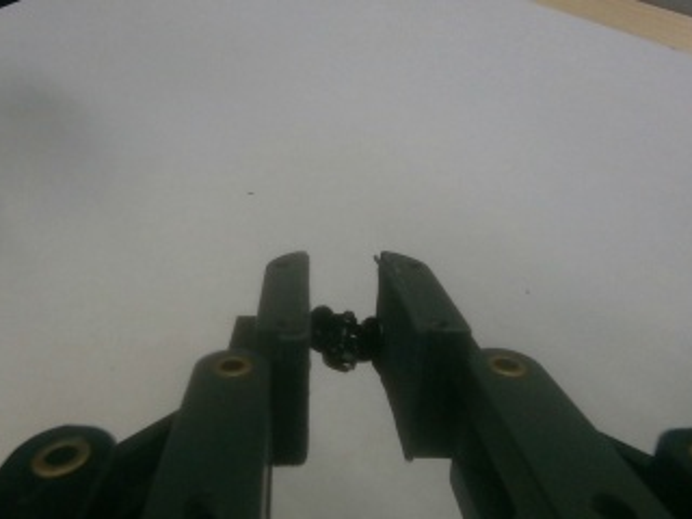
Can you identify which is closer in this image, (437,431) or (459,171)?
(437,431)

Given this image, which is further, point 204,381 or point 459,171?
point 459,171

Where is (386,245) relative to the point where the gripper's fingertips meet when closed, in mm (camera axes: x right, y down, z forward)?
(19, -13, 99)

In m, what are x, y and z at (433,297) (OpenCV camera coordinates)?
(0.015, 0.007, 0.083)

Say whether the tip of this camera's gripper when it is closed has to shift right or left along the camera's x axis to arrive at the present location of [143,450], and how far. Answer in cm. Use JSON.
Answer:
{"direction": "left", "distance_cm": 2.5}

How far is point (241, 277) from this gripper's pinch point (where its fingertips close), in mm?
97

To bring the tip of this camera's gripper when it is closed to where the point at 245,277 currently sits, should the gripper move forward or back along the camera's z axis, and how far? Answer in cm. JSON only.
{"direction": "forward", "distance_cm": 8.6}

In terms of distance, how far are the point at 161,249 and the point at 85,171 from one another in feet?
0.255

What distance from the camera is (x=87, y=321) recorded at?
18.5 cm

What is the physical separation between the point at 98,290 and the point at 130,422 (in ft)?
0.209

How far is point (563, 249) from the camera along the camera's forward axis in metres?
0.212

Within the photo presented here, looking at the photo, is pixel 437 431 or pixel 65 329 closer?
pixel 437 431

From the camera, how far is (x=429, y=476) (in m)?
0.153

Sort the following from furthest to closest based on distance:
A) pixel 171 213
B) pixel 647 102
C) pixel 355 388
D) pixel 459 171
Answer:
pixel 647 102
pixel 459 171
pixel 171 213
pixel 355 388

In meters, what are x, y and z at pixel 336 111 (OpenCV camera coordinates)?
(-0.006, -0.086, 0.273)

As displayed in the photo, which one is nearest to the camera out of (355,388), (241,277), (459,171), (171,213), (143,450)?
(143,450)

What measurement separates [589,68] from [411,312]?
29.1 cm

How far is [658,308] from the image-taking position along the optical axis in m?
0.195

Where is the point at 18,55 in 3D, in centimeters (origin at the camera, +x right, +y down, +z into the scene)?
(-23.5, -14.7, 31.5)

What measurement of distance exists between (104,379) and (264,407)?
0.454ft

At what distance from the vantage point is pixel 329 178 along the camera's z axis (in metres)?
0.238

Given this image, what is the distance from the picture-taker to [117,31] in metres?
0.336

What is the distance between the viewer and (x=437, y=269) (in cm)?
20.4

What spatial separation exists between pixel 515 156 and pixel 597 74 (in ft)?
0.326

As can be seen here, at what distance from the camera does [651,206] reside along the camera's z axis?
0.229 metres

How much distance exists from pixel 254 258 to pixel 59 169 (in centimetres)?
13.0

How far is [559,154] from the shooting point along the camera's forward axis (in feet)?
0.822
